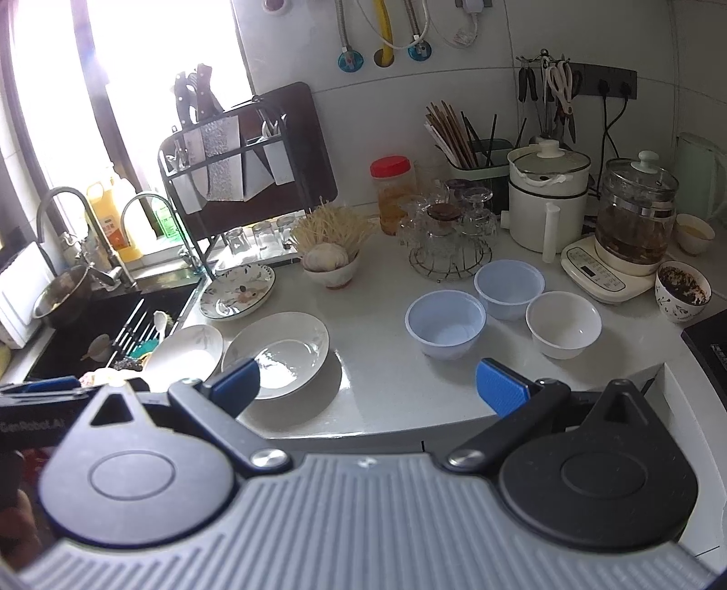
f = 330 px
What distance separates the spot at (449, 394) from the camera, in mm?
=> 428 millimeters
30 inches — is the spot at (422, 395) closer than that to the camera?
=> Yes
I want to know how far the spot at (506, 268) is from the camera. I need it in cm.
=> 55.4 centimeters
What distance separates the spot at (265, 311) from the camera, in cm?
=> 65.1 centimeters
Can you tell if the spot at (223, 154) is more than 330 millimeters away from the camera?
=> Yes
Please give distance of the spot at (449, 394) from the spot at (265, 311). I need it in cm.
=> 39.8 centimeters
